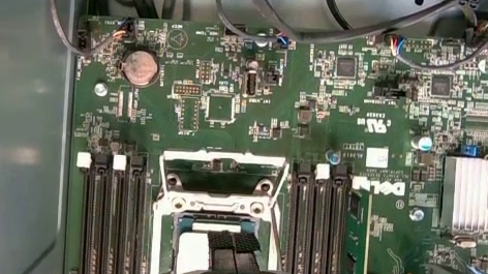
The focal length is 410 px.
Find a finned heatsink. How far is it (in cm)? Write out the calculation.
Location: (486, 190)
Opposite edges: (483, 232), (487, 159)
Apparent span = sqrt((487 - 483)^2 + (232 - 159)^2) = 73 px
Actual span ≈ 4.3 cm
Depth = focal length * actual span / apparent span = 410 * 4.3 / 73 = 24.2 cm
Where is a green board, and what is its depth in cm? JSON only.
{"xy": [315, 102], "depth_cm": 24.6}
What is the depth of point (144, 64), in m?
0.24
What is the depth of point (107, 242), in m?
0.24
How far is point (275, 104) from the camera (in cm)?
24.6
